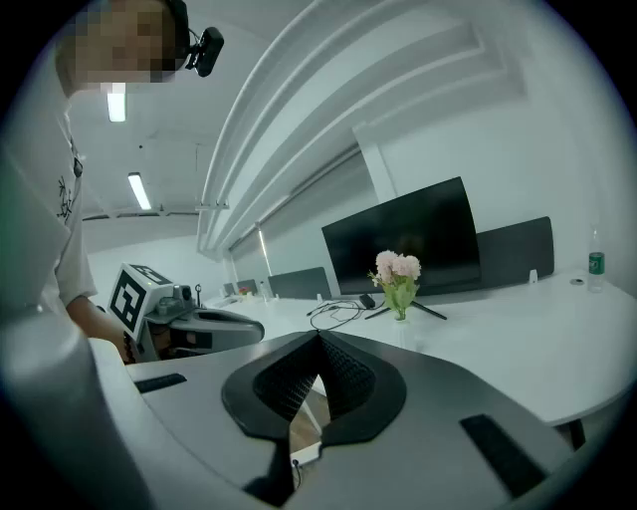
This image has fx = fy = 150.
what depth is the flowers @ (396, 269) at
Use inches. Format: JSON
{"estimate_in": 13.2}

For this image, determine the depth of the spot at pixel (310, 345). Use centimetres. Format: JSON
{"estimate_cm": 9.1}

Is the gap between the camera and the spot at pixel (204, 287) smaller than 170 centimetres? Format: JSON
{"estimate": false}

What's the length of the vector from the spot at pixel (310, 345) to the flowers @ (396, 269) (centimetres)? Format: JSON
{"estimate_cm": 31.1}

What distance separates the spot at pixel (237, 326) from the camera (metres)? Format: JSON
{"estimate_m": 0.152}

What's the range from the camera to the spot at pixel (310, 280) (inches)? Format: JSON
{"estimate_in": 43.7}

